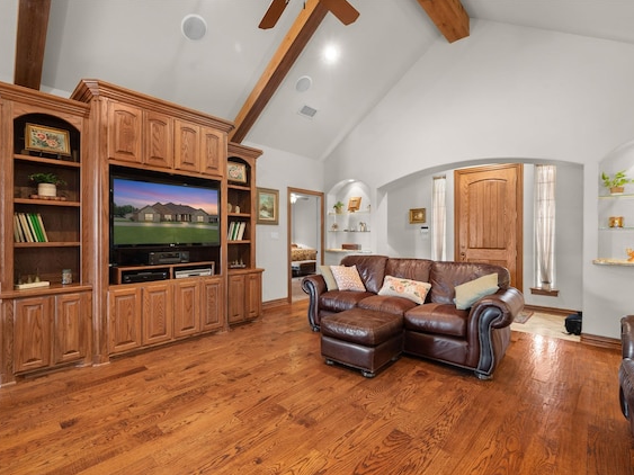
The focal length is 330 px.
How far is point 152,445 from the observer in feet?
6.36

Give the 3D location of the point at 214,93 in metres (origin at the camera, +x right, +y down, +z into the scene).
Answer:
(-1.35, -1.89, 4.26)

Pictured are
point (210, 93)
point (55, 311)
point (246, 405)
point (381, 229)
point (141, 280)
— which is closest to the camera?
point (246, 405)

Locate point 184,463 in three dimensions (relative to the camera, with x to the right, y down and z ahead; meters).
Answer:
(-0.74, 1.26, 1.80)

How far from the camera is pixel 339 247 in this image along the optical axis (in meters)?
6.46

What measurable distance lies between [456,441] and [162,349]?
9.80ft

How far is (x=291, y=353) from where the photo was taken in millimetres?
3456

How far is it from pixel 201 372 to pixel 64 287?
4.94ft

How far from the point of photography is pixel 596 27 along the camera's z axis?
3599 mm

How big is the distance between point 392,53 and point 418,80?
0.65m

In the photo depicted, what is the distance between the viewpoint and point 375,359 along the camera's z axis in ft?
9.52

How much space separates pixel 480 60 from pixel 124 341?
5.69 metres

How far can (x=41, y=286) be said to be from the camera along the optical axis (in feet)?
9.69

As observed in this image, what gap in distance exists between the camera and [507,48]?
4.44 m

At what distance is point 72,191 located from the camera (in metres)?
3.43

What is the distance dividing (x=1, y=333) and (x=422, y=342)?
3759mm

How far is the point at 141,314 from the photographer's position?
339 cm

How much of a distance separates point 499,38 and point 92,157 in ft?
17.1

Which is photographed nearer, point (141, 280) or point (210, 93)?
point (141, 280)

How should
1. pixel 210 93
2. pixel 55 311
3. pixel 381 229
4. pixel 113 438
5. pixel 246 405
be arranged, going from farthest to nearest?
1. pixel 381 229
2. pixel 210 93
3. pixel 55 311
4. pixel 246 405
5. pixel 113 438

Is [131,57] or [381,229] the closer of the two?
[131,57]

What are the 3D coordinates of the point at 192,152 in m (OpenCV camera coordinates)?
(-1.48, -1.00, 3.82)

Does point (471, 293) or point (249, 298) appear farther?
point (249, 298)
